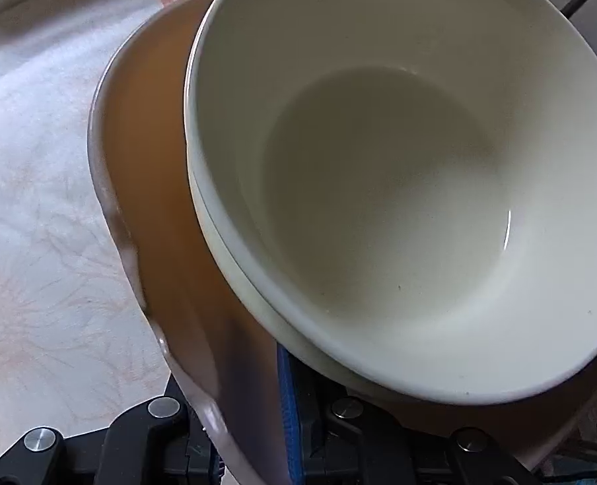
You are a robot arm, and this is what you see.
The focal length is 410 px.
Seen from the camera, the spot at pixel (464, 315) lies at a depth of 11.1 cm.
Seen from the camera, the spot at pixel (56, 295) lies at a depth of 16.2 cm.
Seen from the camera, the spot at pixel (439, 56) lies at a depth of 11.9 cm.
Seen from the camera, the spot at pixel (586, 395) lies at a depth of 9.6 cm.
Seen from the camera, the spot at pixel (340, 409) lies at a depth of 8.0 cm.
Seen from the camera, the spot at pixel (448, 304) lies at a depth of 11.4 cm.
